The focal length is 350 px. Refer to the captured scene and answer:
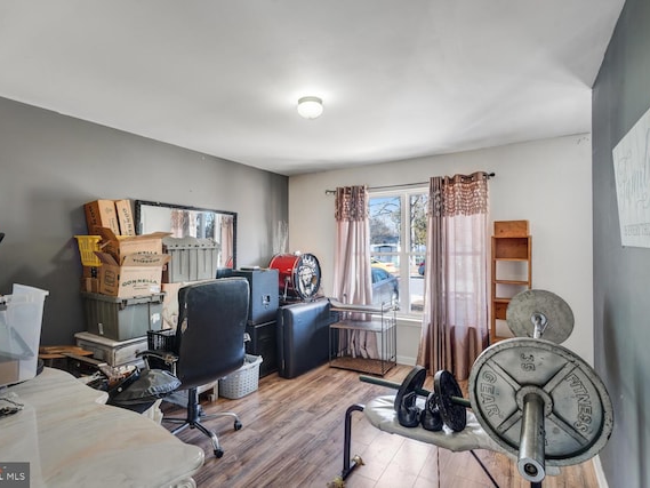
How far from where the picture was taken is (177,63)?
1.86 meters

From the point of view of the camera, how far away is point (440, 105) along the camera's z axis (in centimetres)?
249

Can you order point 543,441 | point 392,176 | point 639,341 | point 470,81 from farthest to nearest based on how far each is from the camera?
point 392,176, point 470,81, point 639,341, point 543,441

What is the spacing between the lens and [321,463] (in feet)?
7.06

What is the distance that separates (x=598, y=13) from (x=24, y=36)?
8.49 ft

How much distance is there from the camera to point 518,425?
1004mm

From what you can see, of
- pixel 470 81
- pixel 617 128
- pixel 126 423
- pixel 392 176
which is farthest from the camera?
pixel 392 176

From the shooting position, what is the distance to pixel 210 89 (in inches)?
85.5

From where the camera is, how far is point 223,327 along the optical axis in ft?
7.47

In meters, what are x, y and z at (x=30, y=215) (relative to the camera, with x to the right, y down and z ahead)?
(-2.04, -0.20, 2.34)

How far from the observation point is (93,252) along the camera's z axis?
247cm

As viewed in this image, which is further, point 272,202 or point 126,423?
point 272,202

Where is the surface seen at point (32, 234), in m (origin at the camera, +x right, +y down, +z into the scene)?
(-2.04, -0.06, 2.36)

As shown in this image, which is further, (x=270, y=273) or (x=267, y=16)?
(x=270, y=273)

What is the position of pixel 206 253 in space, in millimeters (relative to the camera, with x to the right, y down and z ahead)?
(-1061, 81, 3055)

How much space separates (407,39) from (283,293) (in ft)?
9.52

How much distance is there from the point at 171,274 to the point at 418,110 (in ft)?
7.50

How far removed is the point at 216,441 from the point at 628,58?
289 centimetres

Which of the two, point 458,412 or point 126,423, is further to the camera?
point 458,412

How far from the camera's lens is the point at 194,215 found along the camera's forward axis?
135 inches

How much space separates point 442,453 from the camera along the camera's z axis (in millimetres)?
2292

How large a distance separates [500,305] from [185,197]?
322cm

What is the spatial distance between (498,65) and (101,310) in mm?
3011
